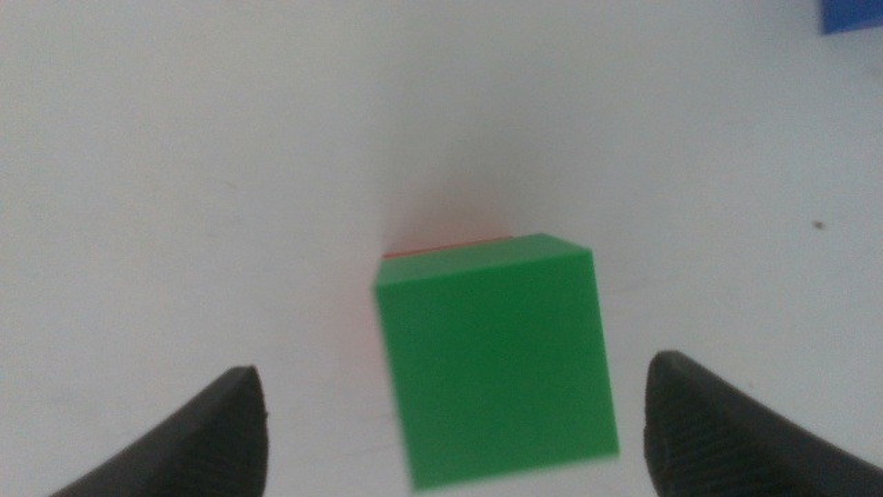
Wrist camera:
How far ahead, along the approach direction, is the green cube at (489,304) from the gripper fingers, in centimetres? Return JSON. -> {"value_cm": 1.4}
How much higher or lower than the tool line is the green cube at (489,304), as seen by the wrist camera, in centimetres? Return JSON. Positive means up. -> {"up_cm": 1.6}
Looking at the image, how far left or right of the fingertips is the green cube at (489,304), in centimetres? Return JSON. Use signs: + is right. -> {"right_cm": 0.6}
